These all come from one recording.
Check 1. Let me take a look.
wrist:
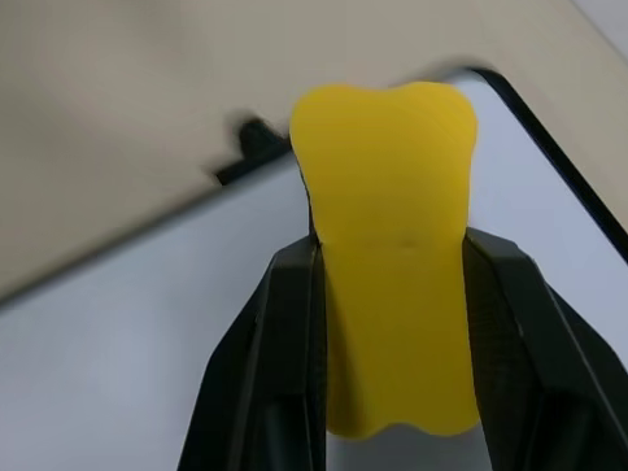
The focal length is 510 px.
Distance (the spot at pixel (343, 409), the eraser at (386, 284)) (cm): 2.4
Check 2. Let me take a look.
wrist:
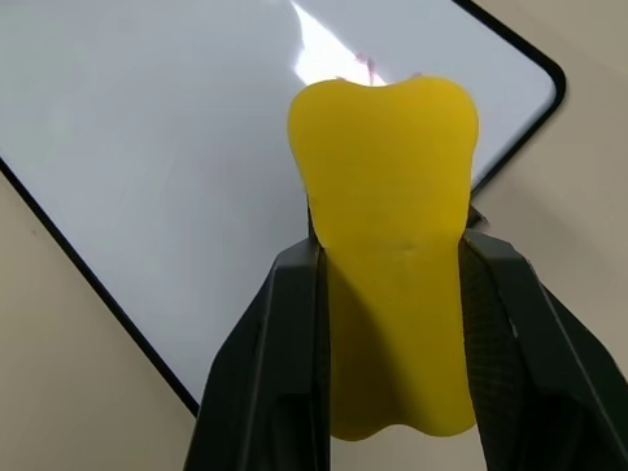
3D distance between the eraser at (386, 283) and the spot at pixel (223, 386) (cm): 3.9
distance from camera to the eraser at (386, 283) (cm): 9.4
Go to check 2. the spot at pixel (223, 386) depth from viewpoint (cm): 6.6
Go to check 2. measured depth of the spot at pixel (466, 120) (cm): 9.4
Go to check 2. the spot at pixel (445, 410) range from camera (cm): 9.1
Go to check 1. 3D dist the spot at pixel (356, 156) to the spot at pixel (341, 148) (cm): 0.3
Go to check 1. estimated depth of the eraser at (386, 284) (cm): 9.6
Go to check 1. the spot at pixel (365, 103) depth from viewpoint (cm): 9.7
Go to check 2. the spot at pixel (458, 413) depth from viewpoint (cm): 9.1
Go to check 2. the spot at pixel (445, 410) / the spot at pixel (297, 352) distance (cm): 3.8
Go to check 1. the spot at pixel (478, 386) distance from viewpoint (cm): 8.6
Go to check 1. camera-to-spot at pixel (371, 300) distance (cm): 9.6
